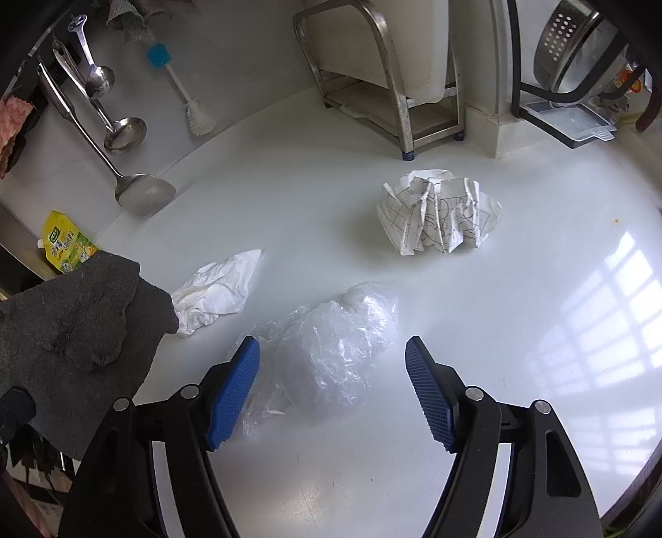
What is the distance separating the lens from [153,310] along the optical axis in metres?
0.120

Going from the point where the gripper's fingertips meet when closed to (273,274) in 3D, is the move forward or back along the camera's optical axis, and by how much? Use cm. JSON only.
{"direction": "forward", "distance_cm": 7.4}

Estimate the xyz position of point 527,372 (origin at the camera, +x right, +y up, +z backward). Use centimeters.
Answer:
(11.7, -5.4, -11.2)

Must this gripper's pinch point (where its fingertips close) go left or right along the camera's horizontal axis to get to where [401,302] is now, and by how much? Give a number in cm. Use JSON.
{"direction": "right", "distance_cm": 4.3}

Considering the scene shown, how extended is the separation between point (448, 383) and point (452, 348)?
0.066m

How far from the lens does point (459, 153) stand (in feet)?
0.689

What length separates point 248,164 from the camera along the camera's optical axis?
0.316 m

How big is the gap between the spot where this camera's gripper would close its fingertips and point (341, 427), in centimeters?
5.0

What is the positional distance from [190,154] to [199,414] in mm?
414

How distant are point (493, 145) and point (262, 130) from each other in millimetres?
335

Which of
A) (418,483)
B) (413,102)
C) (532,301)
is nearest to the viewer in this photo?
(418,483)

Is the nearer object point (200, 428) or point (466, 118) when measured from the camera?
point (200, 428)

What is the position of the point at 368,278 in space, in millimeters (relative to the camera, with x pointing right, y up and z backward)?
(25, 3, -176)

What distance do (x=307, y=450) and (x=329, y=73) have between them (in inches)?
17.67

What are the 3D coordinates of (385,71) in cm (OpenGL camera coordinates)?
(4.2, 16.7, -14.7)

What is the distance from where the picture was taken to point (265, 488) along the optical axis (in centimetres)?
12.3

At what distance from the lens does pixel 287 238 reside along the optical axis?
8.59 inches

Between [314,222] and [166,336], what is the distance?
0.600ft

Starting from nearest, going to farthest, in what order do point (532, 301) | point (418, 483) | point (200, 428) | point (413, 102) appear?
point (200, 428), point (418, 483), point (532, 301), point (413, 102)

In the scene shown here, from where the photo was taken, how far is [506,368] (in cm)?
11.9

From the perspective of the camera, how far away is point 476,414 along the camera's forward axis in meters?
0.062

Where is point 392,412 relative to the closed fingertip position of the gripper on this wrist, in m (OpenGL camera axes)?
(0.034, -0.039, 0.000)

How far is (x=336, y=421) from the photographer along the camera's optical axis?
136 millimetres

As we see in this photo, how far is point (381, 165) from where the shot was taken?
9.08 inches

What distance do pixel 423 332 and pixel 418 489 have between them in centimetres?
9.8

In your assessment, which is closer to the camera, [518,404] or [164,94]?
[518,404]

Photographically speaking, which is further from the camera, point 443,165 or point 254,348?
point 443,165
